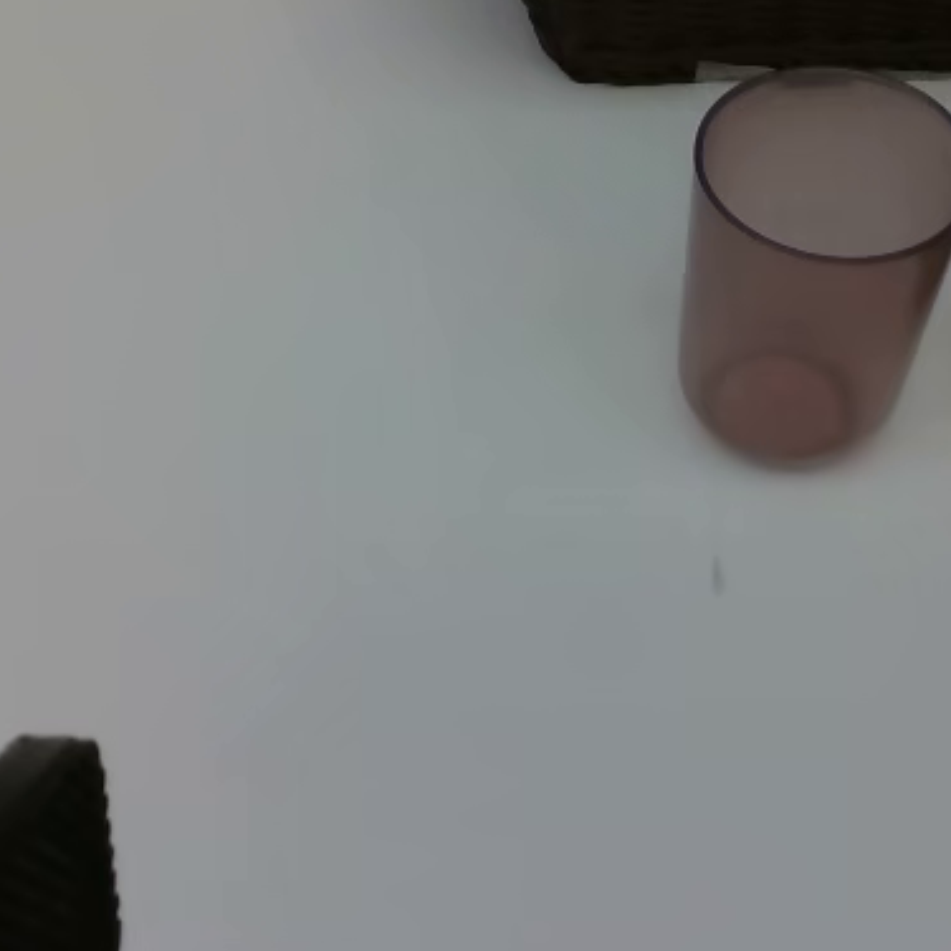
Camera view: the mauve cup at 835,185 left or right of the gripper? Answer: That's right.
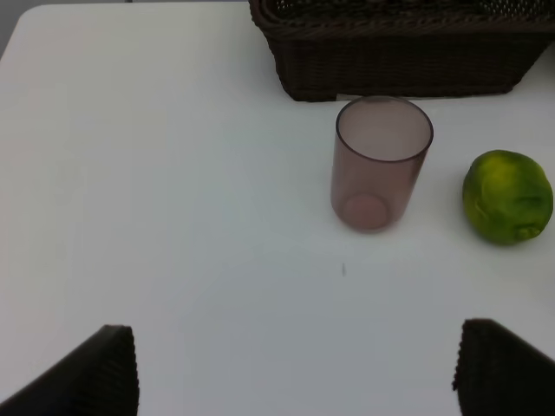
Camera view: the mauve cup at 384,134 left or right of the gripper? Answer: That's right.
